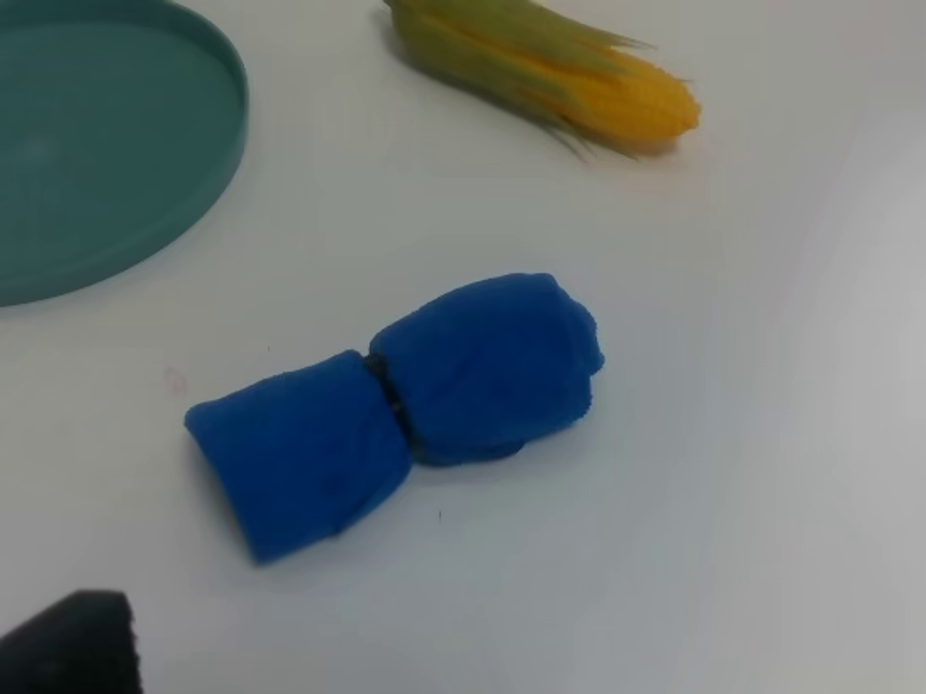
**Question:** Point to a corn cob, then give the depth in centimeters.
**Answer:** (552, 77), 51 cm

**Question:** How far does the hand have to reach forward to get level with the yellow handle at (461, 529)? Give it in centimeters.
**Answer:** I don't see any yellow handle in this image.

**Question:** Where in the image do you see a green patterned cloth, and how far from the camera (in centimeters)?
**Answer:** I don't see any green patterned cloth in this image.

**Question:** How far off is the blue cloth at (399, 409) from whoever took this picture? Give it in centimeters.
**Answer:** I'd say 39 cm.

